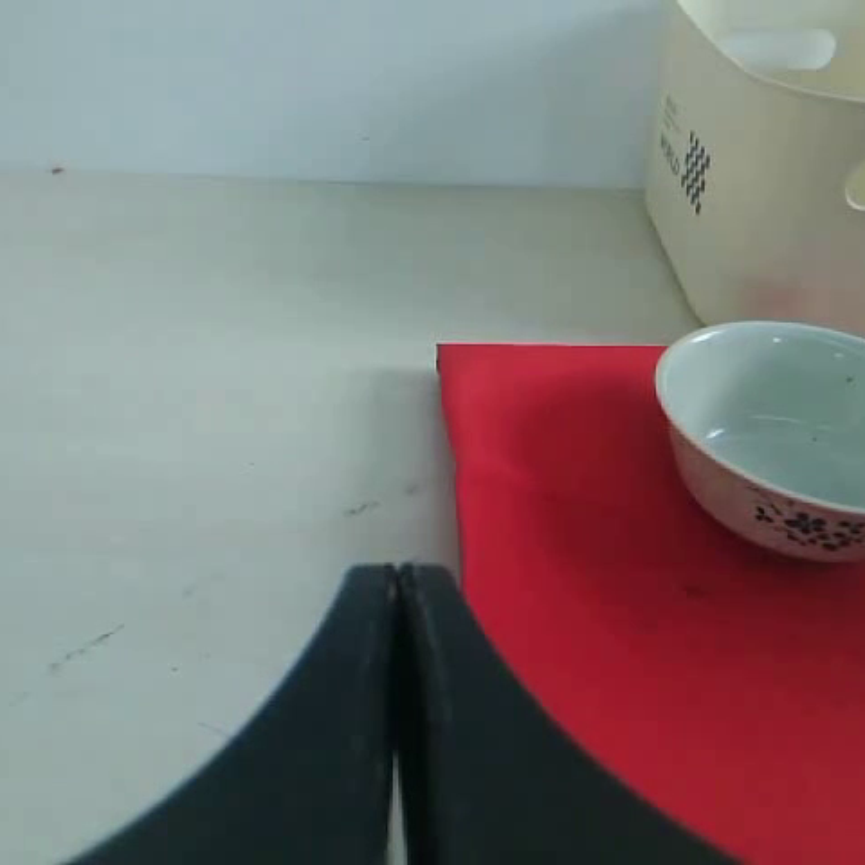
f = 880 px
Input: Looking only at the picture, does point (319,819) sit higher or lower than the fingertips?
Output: lower
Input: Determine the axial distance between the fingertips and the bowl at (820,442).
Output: 10.3 inches
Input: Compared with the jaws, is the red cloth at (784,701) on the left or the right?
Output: right
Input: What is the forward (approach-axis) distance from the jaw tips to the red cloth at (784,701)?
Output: 5.8 inches
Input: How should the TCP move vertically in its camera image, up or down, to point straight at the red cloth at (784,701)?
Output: down
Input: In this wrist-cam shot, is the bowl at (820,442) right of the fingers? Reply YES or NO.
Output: YES
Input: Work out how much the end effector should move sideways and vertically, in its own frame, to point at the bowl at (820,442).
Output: right by 7.4 inches, down by 3.5 inches
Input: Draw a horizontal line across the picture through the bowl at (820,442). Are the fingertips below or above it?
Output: below
